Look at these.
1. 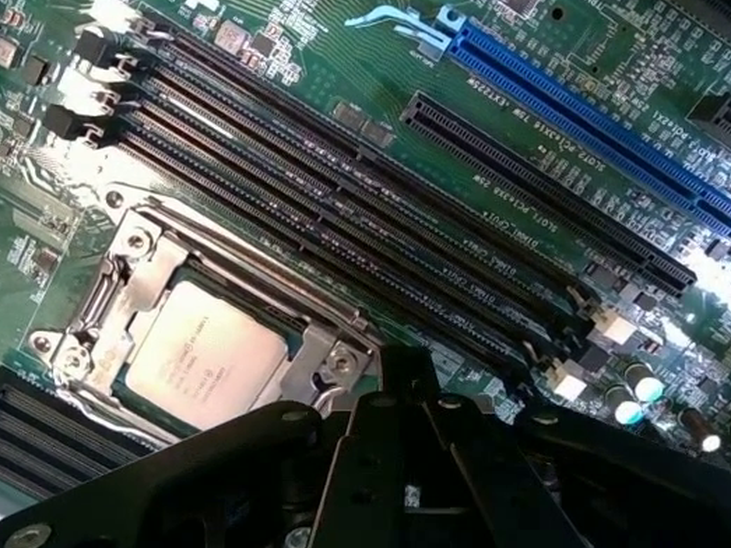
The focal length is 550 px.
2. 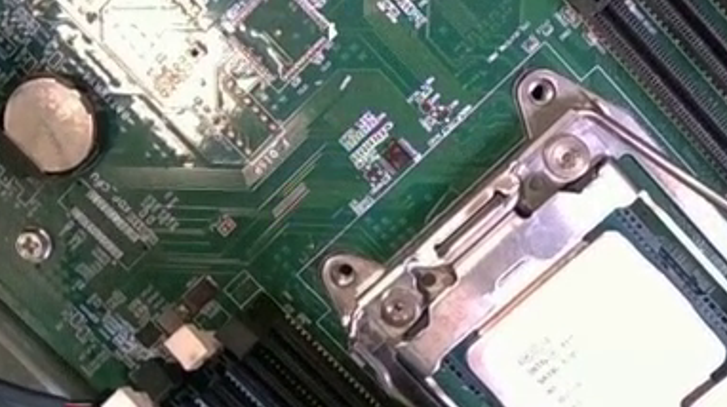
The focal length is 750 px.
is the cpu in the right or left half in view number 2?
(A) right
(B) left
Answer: (A) right
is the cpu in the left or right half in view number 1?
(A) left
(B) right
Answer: (A) left
